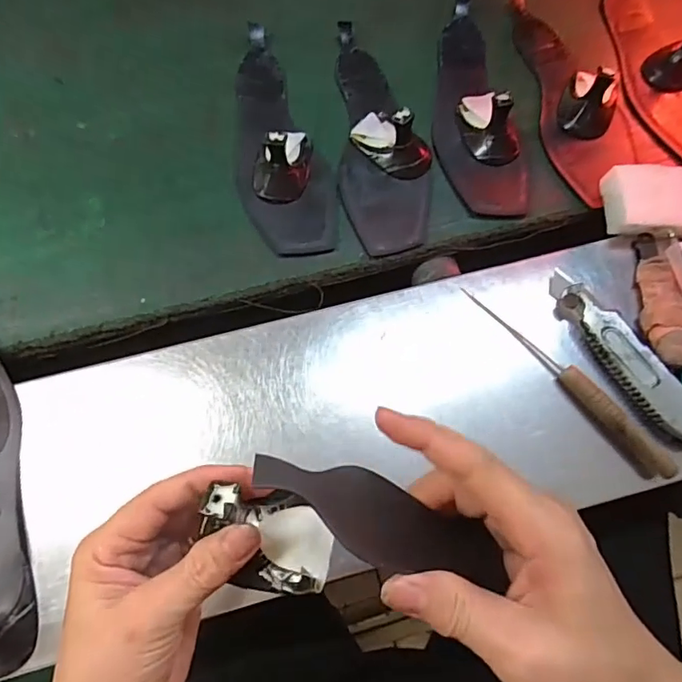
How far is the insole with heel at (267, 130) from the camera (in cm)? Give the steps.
Opposite edges: (240, 62), (331, 251)
True size ≈ 19.2 cm
Size in the image = √((331 − 240)² + (251 − 62)²) = 210 px
Focal length ≈ 530 px
Depth = focal length × true size ÷ size in the image = 530 × 19.2 ÷ 210 = 48.5 cm
